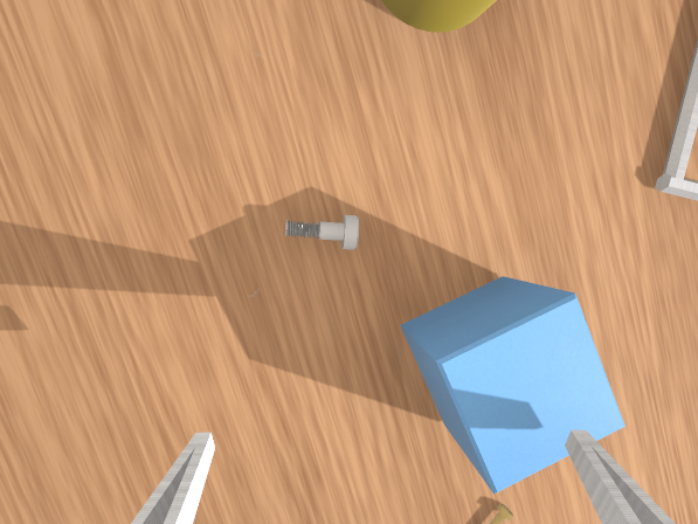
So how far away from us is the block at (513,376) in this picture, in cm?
about 10.5 cm
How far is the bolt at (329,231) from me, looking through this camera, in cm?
about 13.0 cm
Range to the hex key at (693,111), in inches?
about 5.6 in
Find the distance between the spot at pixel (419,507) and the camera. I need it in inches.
about 5.9 in
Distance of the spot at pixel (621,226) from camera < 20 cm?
yes
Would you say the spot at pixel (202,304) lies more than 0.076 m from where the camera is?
yes
